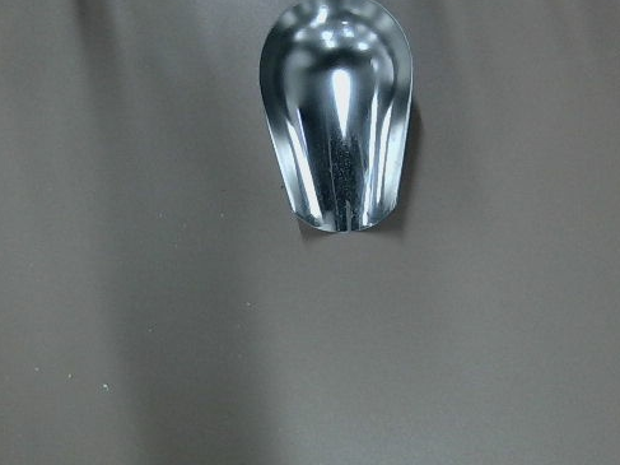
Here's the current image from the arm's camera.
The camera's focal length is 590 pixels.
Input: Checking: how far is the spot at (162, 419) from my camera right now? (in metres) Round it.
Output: Estimated at 0.40m.
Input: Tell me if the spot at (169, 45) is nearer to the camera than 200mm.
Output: no
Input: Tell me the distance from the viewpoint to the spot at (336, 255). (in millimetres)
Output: Its depth is about 398mm.
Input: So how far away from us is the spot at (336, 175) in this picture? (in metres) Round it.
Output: It's roughly 0.38m from the lens.
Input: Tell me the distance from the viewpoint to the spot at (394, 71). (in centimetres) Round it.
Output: It's roughly 37cm from the lens.
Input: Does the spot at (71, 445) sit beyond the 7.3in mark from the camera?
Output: yes
